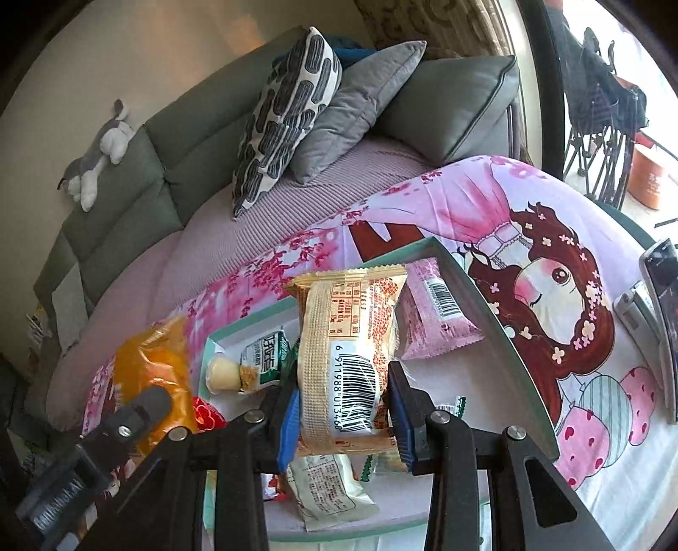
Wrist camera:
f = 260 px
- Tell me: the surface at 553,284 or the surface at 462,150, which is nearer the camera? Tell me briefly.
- Pretty sure it's the surface at 553,284.
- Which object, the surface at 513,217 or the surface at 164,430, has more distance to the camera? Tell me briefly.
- I'd go with the surface at 513,217.
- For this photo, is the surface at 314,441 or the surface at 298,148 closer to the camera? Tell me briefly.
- I'd say the surface at 314,441.
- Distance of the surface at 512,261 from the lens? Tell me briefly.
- Its depth is about 223 mm.
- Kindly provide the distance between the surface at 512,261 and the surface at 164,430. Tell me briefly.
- My estimate is 308 mm.
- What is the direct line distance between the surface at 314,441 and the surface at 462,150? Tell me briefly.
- I get 476 mm.
